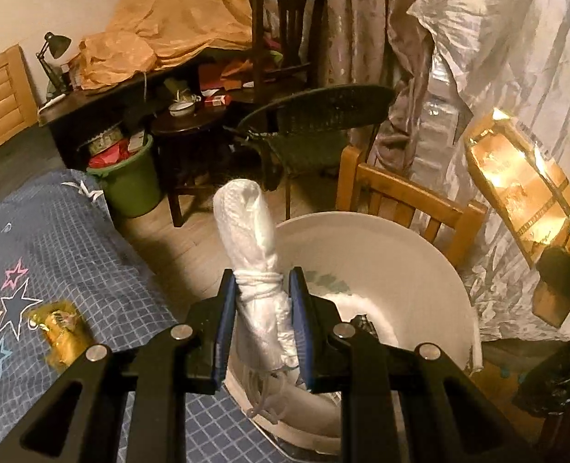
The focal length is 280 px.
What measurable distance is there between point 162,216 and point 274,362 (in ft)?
4.090

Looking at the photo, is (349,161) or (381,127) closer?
(349,161)

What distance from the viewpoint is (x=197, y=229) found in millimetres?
1142

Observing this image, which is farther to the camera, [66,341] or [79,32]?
[79,32]

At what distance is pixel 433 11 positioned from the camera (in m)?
0.542

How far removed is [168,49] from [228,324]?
133.7cm

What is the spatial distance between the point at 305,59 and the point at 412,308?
1.175 metres

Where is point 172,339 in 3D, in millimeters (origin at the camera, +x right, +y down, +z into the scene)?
(-32, 32, 74)

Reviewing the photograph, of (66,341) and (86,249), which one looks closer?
(66,341)

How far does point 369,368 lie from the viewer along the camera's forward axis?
0.066m

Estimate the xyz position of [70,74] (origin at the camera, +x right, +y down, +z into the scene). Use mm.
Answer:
(-1204, -868, 1056)

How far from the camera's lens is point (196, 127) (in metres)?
0.853

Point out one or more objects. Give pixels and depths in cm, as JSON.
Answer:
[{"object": "white wad", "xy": [250, 228], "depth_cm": 10.9}, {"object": "bucket", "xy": [413, 247], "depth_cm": 30.4}]

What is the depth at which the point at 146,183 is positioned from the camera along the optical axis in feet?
3.723

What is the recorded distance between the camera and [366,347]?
0.241 ft

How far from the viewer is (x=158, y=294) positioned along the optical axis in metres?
0.323

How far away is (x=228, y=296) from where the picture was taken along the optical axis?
0.326 feet

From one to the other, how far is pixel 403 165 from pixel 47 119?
1.501m
